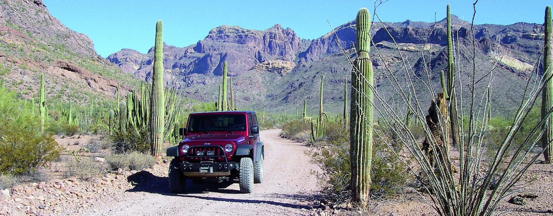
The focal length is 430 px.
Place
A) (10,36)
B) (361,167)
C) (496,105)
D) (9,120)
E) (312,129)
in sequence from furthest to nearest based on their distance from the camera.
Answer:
(10,36), (496,105), (312,129), (9,120), (361,167)

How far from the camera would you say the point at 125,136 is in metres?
14.6

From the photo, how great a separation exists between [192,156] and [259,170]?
1745 mm

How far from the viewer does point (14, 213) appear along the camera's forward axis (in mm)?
6750

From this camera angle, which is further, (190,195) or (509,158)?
(509,158)

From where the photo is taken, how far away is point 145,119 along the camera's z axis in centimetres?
1434

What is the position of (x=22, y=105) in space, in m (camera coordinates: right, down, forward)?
(-12.80, -0.13, 21.62)

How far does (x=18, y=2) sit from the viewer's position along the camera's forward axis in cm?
6350

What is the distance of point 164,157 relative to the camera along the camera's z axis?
45.6 ft

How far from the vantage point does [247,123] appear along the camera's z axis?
1020 cm

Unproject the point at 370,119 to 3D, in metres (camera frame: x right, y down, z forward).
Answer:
(1.46, 0.18, 6.66)

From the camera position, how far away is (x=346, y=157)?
8.05m

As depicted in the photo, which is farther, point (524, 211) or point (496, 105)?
point (496, 105)

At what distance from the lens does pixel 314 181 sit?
11.1m

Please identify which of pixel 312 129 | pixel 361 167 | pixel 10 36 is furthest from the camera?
pixel 10 36

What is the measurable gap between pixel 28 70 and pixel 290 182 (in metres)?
42.7

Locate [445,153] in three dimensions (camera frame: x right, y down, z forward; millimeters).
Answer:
(1712, 460, 4359)

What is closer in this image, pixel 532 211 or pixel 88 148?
pixel 532 211

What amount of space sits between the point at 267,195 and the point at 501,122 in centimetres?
2420

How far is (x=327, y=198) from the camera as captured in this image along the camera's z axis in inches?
318

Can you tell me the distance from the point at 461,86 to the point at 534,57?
52343mm

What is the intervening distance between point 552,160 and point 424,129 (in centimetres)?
1098

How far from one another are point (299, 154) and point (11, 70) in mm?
35120
